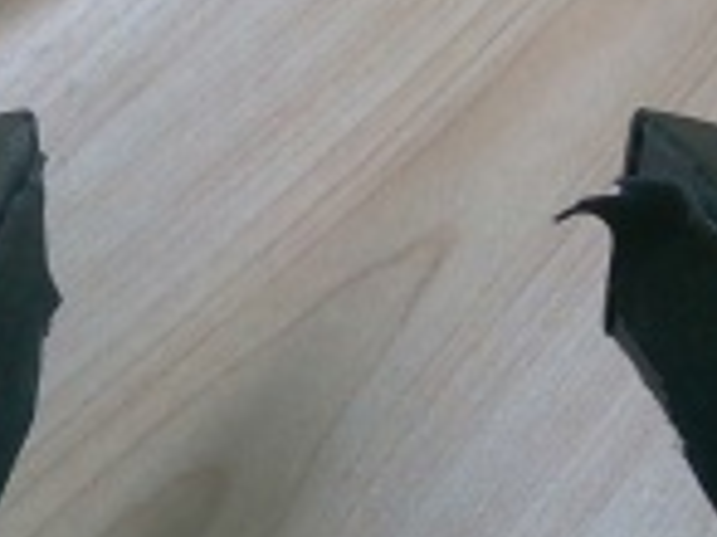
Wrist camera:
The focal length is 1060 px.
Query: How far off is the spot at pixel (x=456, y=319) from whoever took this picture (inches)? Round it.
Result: Close to 6 in.
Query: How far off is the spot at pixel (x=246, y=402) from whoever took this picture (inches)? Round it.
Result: Close to 6 in.
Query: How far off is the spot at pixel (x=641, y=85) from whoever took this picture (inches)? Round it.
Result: Close to 7 in.
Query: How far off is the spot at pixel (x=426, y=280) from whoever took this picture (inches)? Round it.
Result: Close to 6 in.
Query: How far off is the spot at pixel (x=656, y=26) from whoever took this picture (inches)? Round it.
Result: Close to 7 in.
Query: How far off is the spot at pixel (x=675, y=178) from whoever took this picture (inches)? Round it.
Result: Close to 3 in.
